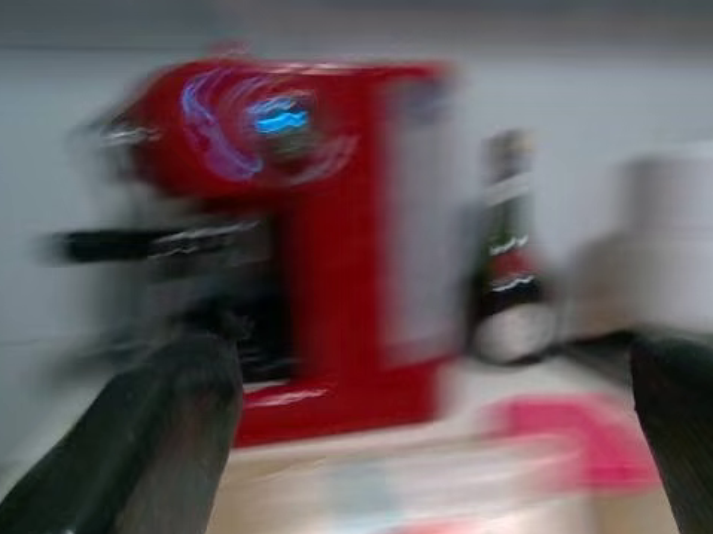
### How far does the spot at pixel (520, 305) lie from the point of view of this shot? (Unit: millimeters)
That's 584 millimeters.

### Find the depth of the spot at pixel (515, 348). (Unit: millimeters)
Estimated at 588 millimeters.

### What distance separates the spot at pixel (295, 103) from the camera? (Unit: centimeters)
About 41.4 centimeters from the camera.

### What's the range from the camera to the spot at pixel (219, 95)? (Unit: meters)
Roughly 0.408 meters from the viewpoint.

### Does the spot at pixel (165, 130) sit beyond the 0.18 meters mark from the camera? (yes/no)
yes

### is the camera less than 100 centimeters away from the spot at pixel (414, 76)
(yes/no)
yes

